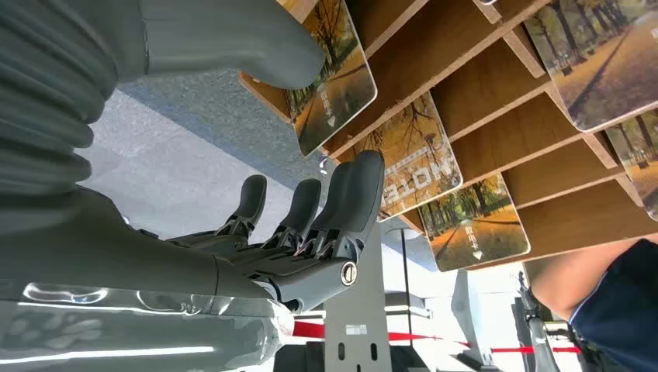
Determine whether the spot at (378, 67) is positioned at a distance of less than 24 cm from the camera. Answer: Yes.
